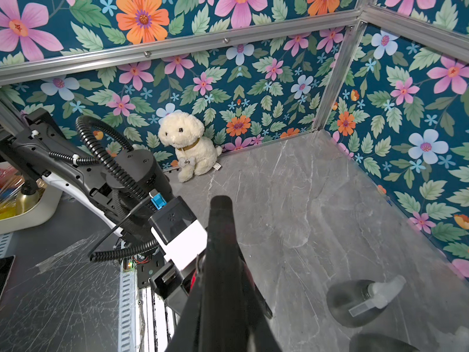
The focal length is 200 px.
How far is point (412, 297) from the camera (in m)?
0.478
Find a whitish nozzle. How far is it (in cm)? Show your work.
Location: (383, 291)
Edge pixels: (359, 314), (398, 275)
Span in pixels = sqrt((398 - 359)^2 + (314 - 275)^2) = 55 px
True span ≈ 9.3 cm
Distance from the camera = focal length * true span / span in pixels = 200 * 9.3 / 55 = 33.8 cm
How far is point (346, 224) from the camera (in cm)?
59.5
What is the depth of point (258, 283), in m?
0.512
